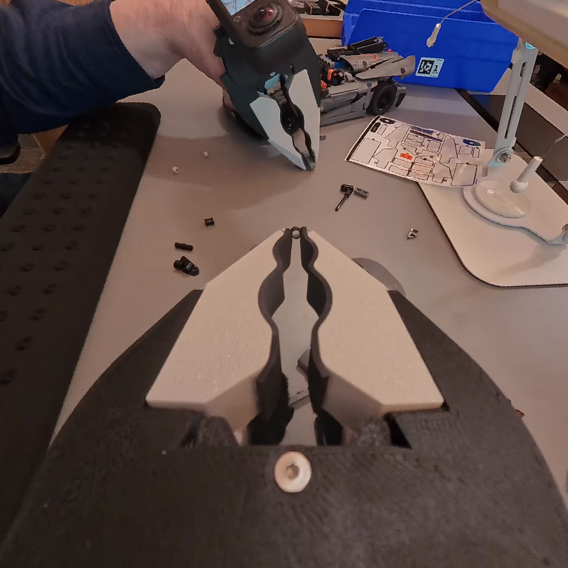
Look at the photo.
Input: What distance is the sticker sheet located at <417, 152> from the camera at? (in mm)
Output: 392
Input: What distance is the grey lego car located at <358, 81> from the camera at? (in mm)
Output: 408
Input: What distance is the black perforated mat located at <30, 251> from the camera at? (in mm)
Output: 254
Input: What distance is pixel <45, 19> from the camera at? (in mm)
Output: 288
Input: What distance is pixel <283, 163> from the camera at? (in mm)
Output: 372
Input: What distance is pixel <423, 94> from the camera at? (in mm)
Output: 508
